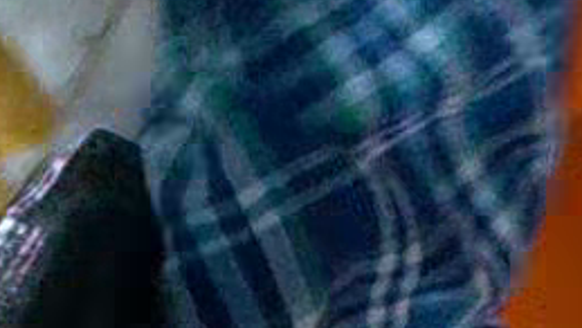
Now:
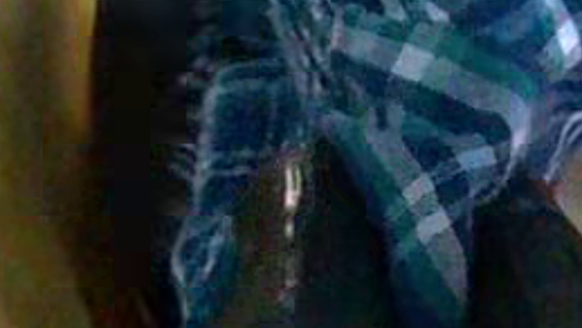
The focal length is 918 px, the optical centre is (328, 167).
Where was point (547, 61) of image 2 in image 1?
moved
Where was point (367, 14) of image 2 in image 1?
moved
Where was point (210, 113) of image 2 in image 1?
moved
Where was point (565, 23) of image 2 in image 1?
moved
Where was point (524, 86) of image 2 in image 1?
moved
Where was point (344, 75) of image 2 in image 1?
moved
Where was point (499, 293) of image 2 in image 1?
on the gripper
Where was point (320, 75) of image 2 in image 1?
moved
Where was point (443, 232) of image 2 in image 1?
moved
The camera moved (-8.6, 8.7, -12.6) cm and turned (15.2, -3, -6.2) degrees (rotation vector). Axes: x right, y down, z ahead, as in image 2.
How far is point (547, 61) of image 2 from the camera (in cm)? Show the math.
In image 1: it moved, so can't triangulate
Estimated depth ~ 7.9 cm
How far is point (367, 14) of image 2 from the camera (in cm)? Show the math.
In image 1: it moved, so can't triangulate
Estimated depth ~ 8.5 cm
